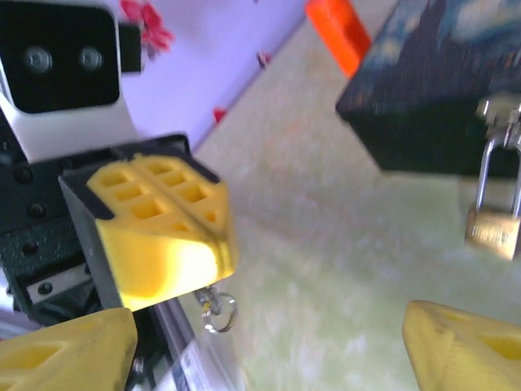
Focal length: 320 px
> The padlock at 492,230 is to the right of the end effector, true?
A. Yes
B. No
A
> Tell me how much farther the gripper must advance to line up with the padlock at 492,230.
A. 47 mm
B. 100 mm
B
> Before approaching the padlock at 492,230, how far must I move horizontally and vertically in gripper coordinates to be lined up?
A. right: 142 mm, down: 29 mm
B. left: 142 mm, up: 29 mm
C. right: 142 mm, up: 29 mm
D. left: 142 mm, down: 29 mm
A
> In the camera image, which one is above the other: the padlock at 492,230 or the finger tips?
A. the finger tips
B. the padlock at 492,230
B
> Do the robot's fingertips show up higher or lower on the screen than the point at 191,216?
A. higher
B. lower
B
